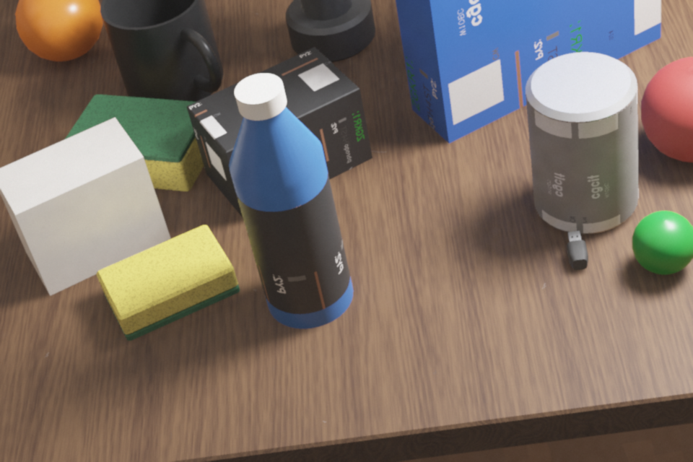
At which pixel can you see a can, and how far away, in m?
(583,141), 0.897 m

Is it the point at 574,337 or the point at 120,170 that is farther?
the point at 120,170

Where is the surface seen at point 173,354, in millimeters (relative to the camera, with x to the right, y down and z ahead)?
(-119, 85, 938)

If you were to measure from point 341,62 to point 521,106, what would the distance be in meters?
0.171

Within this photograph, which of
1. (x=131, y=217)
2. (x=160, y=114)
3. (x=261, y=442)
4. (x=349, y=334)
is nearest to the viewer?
(x=261, y=442)

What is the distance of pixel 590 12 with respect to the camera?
105.3cm

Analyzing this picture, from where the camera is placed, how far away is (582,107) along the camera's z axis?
2.920 feet

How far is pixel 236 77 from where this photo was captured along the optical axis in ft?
3.812

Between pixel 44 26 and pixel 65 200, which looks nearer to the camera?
pixel 65 200

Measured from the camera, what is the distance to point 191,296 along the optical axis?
95.3 cm

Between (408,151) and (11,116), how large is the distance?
0.359 metres

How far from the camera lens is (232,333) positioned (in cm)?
94.3

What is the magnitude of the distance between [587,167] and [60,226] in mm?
372

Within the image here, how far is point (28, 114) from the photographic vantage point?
1170 mm

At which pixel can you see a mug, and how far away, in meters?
(164,48), 1.098 meters

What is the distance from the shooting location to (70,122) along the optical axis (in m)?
1.152

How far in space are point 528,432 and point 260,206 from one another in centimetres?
22.2

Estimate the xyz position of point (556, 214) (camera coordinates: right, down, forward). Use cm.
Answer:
(14.7, -1.1, 95.4)

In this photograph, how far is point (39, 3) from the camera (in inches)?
46.19
